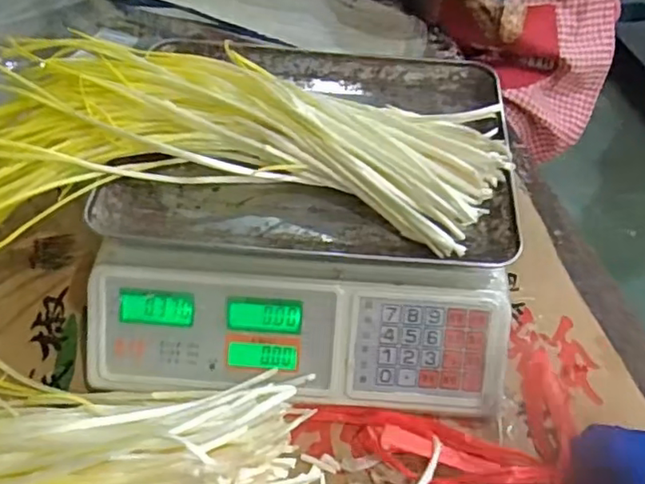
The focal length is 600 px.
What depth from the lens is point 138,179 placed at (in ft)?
1.585

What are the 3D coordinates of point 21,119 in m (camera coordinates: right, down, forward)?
(-0.243, -0.098, 0.488)

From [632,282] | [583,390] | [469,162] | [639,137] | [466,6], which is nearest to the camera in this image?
[469,162]

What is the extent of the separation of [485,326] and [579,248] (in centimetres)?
21.5

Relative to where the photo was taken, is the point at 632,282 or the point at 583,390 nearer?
the point at 583,390

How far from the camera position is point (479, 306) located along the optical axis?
1.497 feet

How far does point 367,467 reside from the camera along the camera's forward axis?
0.453 m

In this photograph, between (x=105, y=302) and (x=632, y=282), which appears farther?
(x=632, y=282)

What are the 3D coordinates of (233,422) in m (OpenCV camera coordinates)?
(-0.061, 0.124, 0.408)

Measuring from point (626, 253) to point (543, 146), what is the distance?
1026 mm

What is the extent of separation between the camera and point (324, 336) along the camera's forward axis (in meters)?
0.467

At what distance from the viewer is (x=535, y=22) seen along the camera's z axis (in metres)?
0.791

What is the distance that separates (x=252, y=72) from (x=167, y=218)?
13.5cm

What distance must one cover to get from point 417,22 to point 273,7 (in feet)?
0.672

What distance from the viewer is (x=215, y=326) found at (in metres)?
0.474

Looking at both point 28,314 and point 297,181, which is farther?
point 28,314

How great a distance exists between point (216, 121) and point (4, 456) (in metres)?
0.284

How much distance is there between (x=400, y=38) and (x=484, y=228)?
1.471 feet

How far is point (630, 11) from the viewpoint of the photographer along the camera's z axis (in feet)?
7.081

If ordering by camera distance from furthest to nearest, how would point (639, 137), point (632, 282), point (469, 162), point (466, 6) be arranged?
point (639, 137) → point (632, 282) → point (466, 6) → point (469, 162)

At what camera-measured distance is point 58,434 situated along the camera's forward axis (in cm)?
41.7

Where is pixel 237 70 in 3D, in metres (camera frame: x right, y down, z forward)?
(-0.068, -0.137, 0.482)

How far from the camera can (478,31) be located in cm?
84.1
